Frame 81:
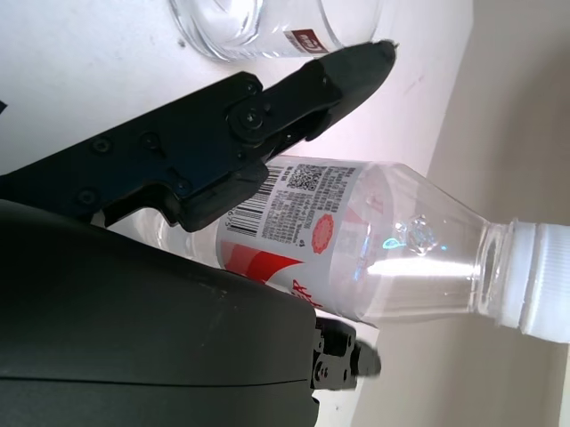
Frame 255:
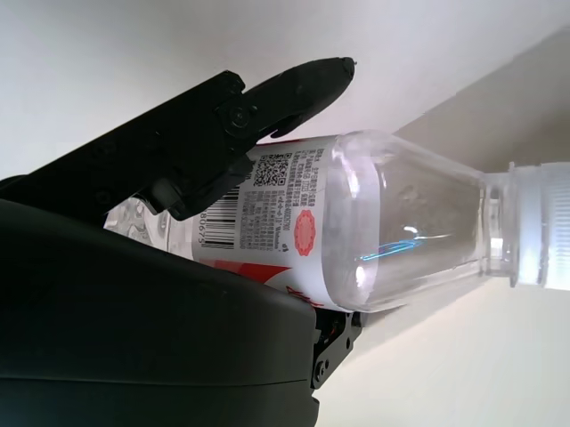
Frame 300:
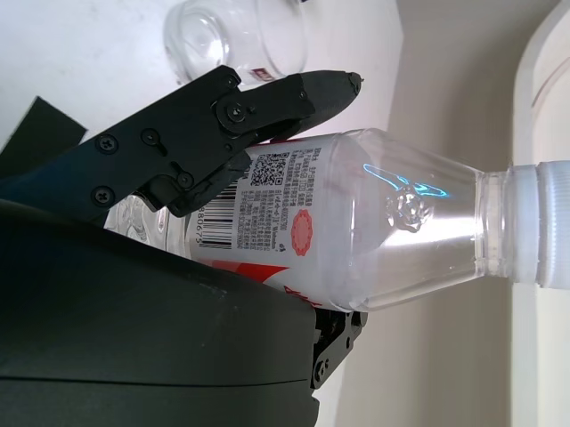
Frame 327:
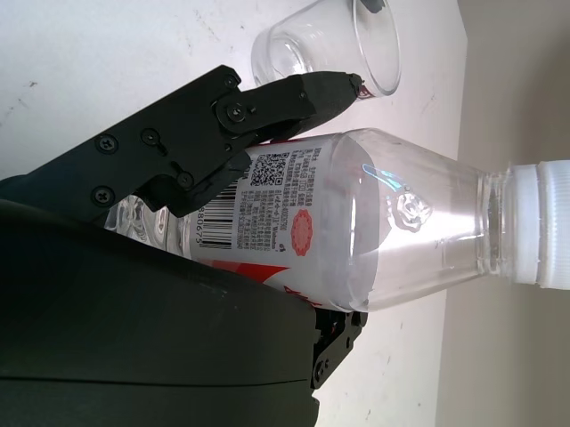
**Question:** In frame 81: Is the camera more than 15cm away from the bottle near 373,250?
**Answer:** No

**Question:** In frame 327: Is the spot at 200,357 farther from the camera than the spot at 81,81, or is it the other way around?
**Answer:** spot at 81,81

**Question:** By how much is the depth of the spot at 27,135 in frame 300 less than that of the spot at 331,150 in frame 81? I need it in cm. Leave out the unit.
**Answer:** 15

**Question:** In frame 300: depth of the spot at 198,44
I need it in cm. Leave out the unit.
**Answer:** 27

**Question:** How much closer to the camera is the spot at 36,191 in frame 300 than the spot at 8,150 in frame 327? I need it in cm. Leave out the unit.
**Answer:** 8

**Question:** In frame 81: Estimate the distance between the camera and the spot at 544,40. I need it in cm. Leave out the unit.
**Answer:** 76

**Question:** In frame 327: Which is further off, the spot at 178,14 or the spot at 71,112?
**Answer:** spot at 178,14

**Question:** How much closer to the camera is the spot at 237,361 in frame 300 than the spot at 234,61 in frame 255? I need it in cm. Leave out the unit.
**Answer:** 21

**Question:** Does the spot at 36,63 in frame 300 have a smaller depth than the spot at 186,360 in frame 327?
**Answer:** No

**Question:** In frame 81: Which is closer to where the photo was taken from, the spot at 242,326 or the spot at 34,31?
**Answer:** spot at 242,326

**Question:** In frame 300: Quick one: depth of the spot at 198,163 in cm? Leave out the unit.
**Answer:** 8

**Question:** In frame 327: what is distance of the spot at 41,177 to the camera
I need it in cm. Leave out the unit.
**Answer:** 6

